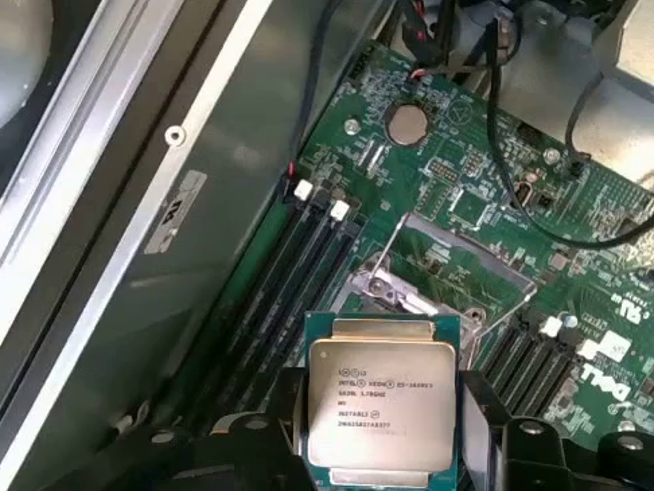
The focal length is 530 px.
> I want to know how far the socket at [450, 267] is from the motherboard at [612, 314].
8.5 centimetres
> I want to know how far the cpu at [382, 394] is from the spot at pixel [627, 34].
14.9 centimetres
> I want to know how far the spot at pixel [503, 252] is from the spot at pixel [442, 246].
3.1 centimetres
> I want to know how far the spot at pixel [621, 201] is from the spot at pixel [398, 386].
18.7 centimetres
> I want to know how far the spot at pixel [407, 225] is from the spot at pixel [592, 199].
9.4 centimetres
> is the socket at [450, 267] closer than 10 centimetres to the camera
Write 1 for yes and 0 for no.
0
